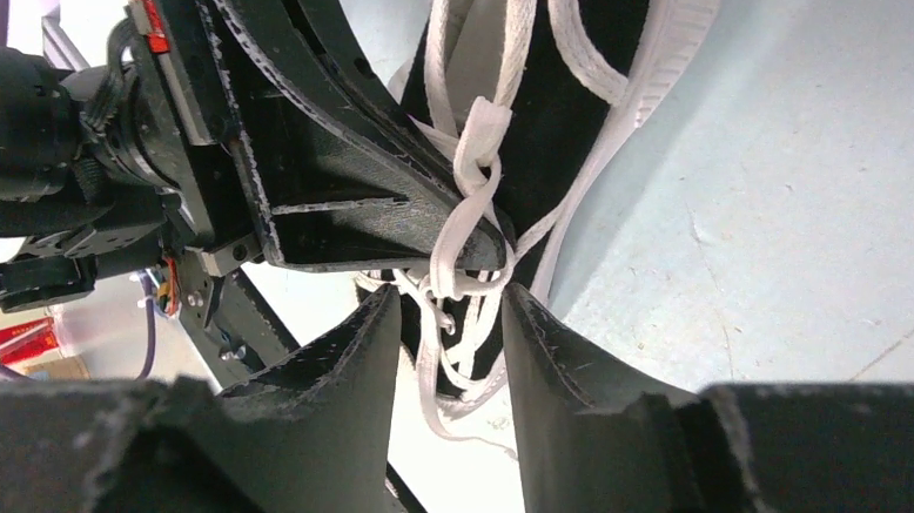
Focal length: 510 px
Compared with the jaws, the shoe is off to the right.
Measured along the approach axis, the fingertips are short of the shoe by 4.4 cm.
